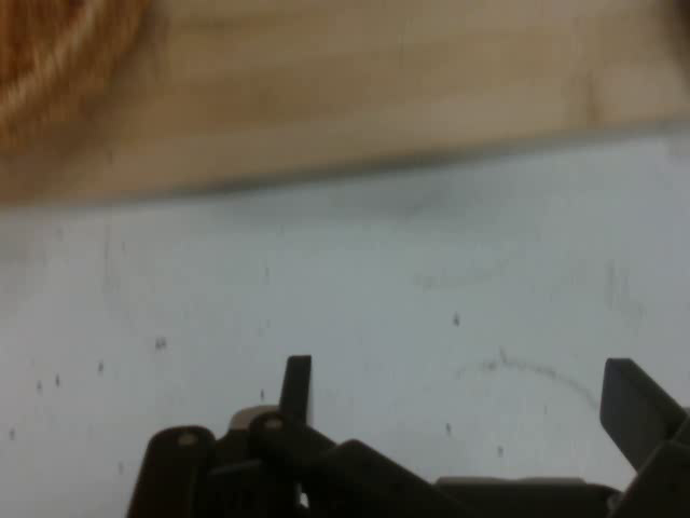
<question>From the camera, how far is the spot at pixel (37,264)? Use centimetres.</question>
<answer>32.3</answer>
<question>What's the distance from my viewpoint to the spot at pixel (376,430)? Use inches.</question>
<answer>11.8</answer>
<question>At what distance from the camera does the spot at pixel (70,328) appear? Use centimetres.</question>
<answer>32.0</answer>
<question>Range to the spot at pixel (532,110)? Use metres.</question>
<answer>0.291</answer>
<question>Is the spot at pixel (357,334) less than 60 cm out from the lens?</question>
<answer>Yes.</answer>
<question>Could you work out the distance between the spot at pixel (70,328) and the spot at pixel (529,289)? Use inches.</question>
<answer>8.6</answer>
